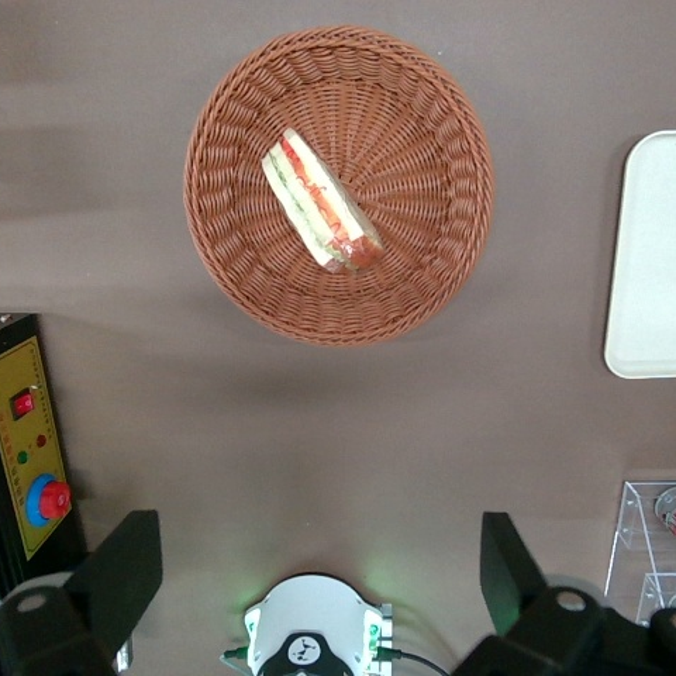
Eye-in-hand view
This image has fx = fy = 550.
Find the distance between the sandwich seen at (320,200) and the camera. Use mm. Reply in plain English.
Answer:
The distance between the lens and the sandwich seen at (320,200) is 477 millimetres.
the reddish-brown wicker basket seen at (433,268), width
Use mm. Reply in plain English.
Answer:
The width across the reddish-brown wicker basket seen at (433,268) works out to 292 millimetres.
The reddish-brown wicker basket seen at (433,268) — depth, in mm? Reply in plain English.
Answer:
Looking through the camera, the reddish-brown wicker basket seen at (433,268) is about 564 millimetres away.
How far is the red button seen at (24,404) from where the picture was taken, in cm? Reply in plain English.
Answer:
The camera sees the red button seen at (24,404) at a depth of 58.5 centimetres.
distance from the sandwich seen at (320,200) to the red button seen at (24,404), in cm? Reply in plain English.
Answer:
The Euclidean distance from the sandwich seen at (320,200) to the red button seen at (24,404) measures 39.4 centimetres.
